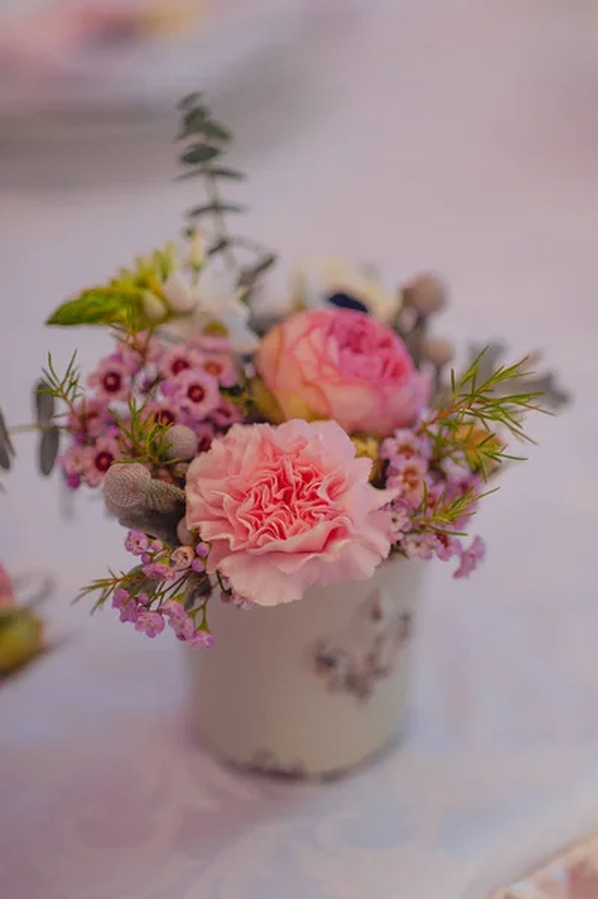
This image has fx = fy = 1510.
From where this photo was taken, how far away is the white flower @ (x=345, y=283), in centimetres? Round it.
66 cm

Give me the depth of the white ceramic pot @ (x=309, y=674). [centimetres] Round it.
60 cm

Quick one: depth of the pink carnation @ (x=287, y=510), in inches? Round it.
20 in

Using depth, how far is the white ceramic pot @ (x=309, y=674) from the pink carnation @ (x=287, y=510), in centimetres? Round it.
12 cm

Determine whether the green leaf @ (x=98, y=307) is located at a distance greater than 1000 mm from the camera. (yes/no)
no

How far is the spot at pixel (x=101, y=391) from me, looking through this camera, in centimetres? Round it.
56 cm

